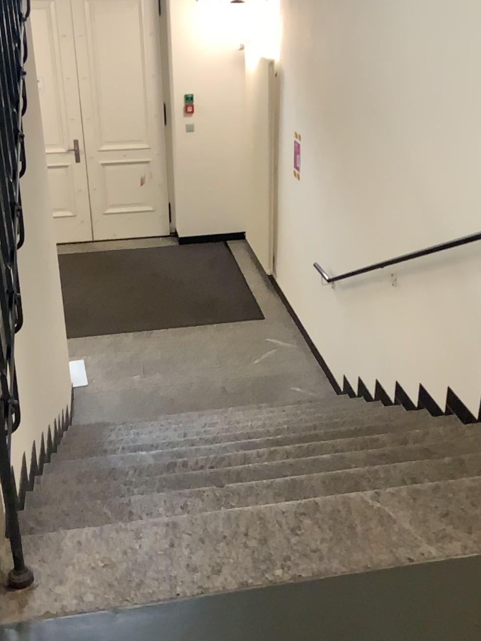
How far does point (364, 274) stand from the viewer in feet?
15.6

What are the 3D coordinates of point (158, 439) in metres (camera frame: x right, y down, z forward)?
(-0.39, 0.56, 3.76)

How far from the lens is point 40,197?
4124mm

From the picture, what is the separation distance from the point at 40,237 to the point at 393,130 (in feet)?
6.37

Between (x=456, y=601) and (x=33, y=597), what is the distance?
102 cm

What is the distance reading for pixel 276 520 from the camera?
2184mm

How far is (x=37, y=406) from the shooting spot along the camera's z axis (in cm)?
344

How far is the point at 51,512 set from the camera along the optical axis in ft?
7.86

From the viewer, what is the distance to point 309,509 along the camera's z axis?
2216 millimetres

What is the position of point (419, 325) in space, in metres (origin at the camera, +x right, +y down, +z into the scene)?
(0.94, 0.03, 4.10)

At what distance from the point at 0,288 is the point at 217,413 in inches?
113

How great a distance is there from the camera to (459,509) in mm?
2193

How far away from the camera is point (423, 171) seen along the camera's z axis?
381 cm

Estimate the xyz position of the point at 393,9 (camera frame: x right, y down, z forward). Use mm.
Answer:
(792, -1606, 3936)

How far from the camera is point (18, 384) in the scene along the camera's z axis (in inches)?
137

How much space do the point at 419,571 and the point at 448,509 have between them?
0.25 m
